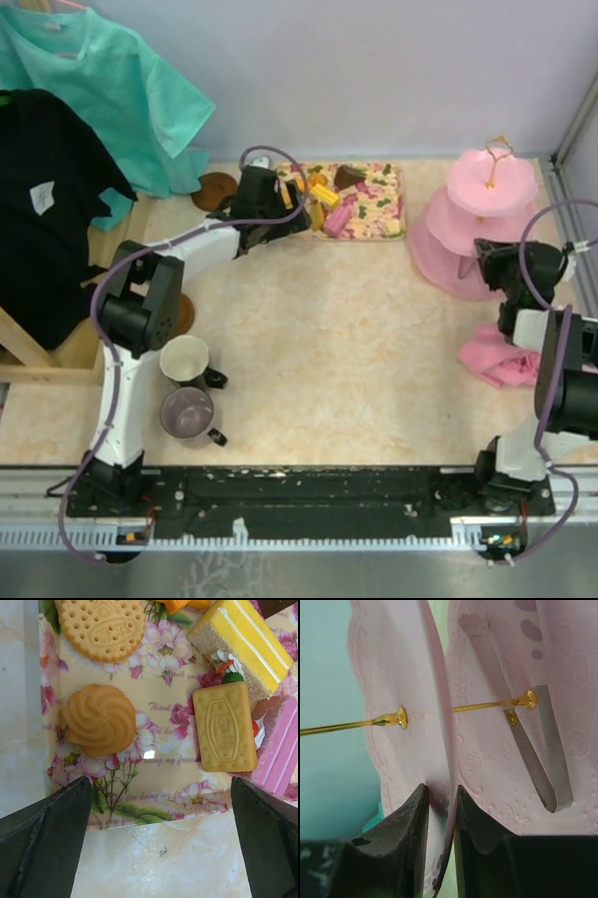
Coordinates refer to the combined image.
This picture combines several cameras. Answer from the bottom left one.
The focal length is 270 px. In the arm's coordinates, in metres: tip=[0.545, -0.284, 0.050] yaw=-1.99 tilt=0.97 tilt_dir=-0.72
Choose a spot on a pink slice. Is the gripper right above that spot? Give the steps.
Pink slice: at (284, 746)
Where the gripper would land: (145, 780)
Gap right in the picture ~ 0.090 m
Gap up in the picture ~ 0.022 m
Picture right, in the arm's axes = (cos(yaw), sin(yaw)) = (cos(-1.99), sin(-1.99)) = (-0.407, -0.913)
Picture up, in the arm's axes = (-sin(yaw), cos(yaw)) = (0.913, -0.407)
Move = gap right * picture right + gap up * picture up = 0.090 * (-0.407, -0.913) + 0.022 * (0.913, -0.407) = (-0.017, -0.091) m
Goal = tip + move = (0.545, -0.284) + (-0.017, -0.091) = (0.528, -0.375) m
Length of the move = sqrt((-0.017)**2 + (-0.091)**2) = 0.093 m
Lined up (within 0.02 m)? 0.093 >= 0.02, so no
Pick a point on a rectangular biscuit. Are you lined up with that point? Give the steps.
Rectangular biscuit: at (225, 727)
Where the gripper would land: (145, 780)
Gap right in the picture ~ 0.045 m
Gap up in the picture ~ 0.033 m
Picture right, in the arm's axes = (cos(yaw), sin(yaw)) = (cos(-1.99), sin(-1.99)) = (-0.407, -0.913)
Picture up, in the arm's axes = (-sin(yaw), cos(yaw)) = (0.913, -0.407)
Move = gap right * picture right + gap up * picture up = 0.045 * (-0.407, -0.913) + 0.033 * (0.913, -0.407) = (0.012, -0.055) m
Goal = tip + move = (0.545, -0.284) + (0.012, -0.055) = (0.557, -0.339) m
Length of the move = sqrt(0.012**2 + (-0.055)**2) = 0.056 m
Lined up (within 0.02 m)? 0.056 >= 0.02, so no
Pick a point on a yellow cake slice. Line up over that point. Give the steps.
Yellow cake slice: at (241, 637)
Where the gripper would land: (145, 780)
Gap right in the picture ~ 0.049 m
Gap up in the picture ~ 0.087 m
Picture right, in the arm's axes = (cos(yaw), sin(yaw)) = (cos(-1.99), sin(-1.99)) = (-0.407, -0.913)
Picture up, in the arm's axes = (-sin(yaw), cos(yaw)) = (0.913, -0.407)
Move = gap right * picture right + gap up * picture up = 0.049 * (-0.407, -0.913) + 0.087 * (0.913, -0.407) = (0.059, -0.080) m
Goal = tip + move = (0.545, -0.284) + (0.059, -0.080) = (0.604, -0.364) m
Length of the move = sqrt(0.059**2 + (-0.080)**2) = 0.099 m
Lined up before the move (within 0.02 m)? 0.099 >= 0.02, so no
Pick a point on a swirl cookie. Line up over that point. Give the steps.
Swirl cookie: at (99, 719)
Where the gripper would land: (145, 780)
Gap right in the picture ~ -0.032 m
Gap up in the picture ~ 0.035 m
Picture right, in the arm's axes = (cos(yaw), sin(yaw)) = (cos(-1.99), sin(-1.99)) = (-0.407, -0.913)
Picture up, in the arm's axes = (-sin(yaw), cos(yaw)) = (0.913, -0.407)
Move = gap right * picture right + gap up * picture up = -0.032 * (-0.407, -0.913) + 0.035 * (0.913, -0.407) = (0.045, 0.015) m
Goal = tip + move = (0.545, -0.284) + (0.045, 0.015) = (0.590, -0.269) m
Length of the move = sqrt(0.045**2 + 0.015**2) = 0.047 m
Lined up before the move (within 0.02 m)? 0.047 >= 0.02, so no
